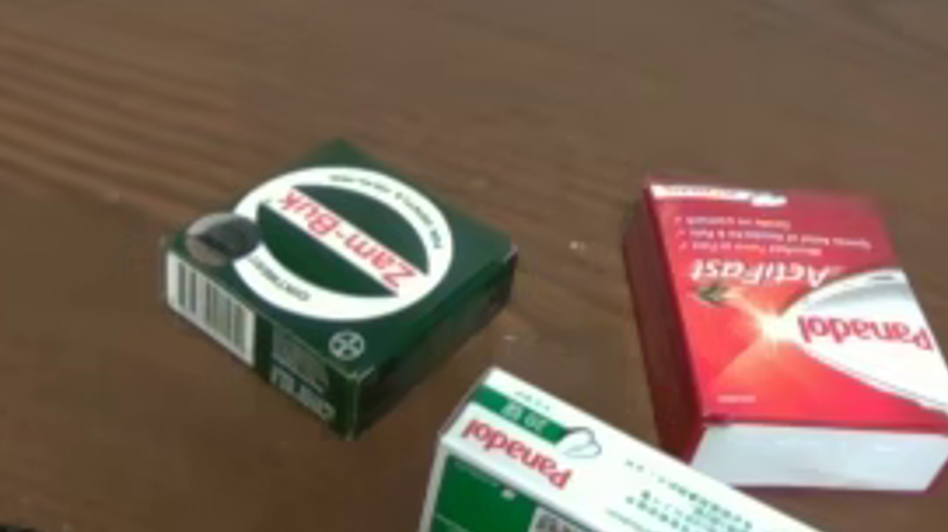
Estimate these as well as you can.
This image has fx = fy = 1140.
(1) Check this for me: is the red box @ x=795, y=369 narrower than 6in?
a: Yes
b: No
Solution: a
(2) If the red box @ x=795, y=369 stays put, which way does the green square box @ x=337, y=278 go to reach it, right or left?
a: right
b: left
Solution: a
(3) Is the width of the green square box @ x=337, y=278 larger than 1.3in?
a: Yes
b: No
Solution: a
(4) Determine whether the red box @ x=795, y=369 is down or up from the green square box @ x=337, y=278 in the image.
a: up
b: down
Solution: b
